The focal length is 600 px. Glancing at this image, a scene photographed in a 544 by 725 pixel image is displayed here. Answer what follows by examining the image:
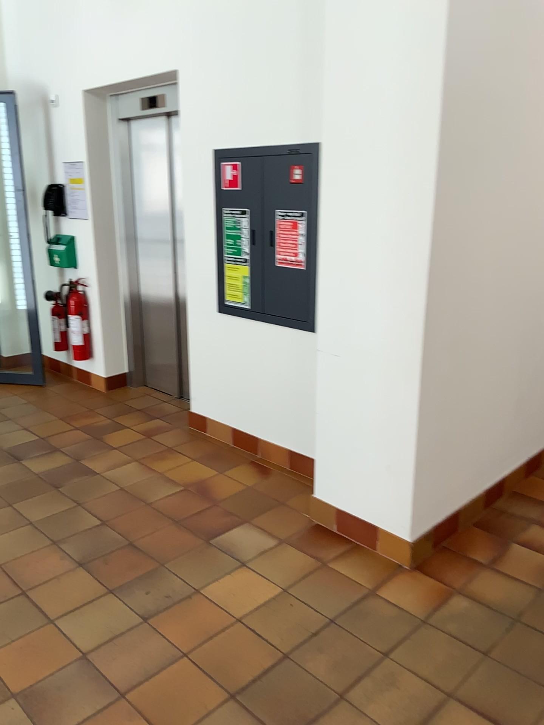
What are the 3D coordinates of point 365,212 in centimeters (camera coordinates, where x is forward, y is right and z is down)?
(247, 39, -58)

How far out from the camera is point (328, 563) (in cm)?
265

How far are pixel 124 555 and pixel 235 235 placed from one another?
188 centimetres

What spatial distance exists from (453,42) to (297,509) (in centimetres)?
219

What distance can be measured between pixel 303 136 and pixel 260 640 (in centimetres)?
232

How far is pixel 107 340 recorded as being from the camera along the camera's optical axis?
4895mm

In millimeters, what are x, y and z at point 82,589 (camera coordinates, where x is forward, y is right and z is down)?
(2463, -772, 960)

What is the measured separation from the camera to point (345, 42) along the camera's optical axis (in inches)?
93.9

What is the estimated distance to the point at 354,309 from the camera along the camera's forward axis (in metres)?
2.62

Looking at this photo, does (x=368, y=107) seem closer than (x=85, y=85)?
Yes

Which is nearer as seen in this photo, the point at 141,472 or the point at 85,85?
the point at 141,472

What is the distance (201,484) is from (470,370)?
1.60 m

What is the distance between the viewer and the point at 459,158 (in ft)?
7.45

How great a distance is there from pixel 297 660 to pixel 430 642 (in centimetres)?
50

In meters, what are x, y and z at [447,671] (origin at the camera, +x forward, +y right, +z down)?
(2.06, 0.61, 1.08)

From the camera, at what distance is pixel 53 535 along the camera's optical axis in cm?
285

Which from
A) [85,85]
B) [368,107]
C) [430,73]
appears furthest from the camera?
[85,85]

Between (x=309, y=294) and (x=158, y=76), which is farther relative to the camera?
(x=158, y=76)

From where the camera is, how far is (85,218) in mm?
4660

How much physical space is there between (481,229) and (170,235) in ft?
8.73

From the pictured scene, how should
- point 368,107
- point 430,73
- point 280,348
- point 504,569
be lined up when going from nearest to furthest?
point 430,73, point 368,107, point 504,569, point 280,348

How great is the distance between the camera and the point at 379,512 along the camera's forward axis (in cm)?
271

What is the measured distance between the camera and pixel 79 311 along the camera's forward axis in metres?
4.83
